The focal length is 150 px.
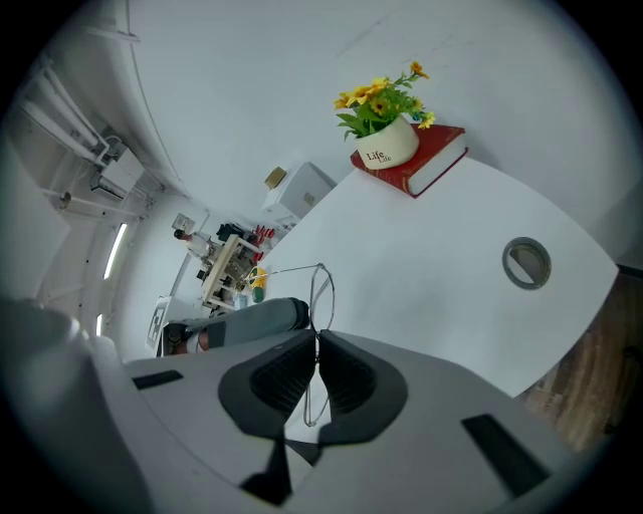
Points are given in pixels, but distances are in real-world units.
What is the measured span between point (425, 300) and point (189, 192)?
436.5 centimetres

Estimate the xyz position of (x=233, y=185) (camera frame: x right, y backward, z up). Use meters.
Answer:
(-0.944, -1.453, 0.769)

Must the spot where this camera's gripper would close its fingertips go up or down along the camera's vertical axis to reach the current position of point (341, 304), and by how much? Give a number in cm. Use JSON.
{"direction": "down", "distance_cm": 3.7}

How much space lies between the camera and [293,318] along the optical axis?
10.4cm

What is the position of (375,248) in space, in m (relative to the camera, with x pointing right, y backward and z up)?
(0.103, -0.275, 0.013)

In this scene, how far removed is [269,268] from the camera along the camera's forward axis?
0.562 m

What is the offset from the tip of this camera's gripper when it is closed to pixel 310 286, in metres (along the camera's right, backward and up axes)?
(-0.015, -0.247, -0.020)

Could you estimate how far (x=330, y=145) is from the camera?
0.584 metres

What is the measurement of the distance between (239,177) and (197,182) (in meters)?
1.346

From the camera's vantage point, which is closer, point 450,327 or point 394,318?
point 450,327

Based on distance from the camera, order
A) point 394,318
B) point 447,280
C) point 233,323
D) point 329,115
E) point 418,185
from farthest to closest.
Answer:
point 329,115, point 418,185, point 394,318, point 447,280, point 233,323

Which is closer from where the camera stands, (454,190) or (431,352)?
(431,352)

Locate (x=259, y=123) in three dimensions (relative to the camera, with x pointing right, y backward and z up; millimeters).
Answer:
(-302, -593, 658)

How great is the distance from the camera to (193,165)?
4.379ft

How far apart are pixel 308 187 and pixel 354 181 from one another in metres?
0.380

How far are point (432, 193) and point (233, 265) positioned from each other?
11.492 ft

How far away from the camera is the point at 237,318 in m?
0.100

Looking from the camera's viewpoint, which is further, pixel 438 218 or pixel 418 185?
pixel 418 185

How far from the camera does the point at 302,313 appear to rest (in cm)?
10.9

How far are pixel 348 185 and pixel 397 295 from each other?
1.218 ft

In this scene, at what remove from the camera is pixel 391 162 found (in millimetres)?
253

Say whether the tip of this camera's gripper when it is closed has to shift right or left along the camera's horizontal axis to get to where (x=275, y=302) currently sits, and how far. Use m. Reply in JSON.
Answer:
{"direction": "left", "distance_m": 0.026}

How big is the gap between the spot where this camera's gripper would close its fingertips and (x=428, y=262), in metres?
0.191

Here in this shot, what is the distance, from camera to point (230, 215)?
3025mm

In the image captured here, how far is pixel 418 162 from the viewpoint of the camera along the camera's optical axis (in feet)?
0.727

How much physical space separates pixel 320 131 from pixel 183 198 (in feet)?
17.087

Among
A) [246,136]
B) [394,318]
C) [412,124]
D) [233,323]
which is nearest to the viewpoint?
[233,323]
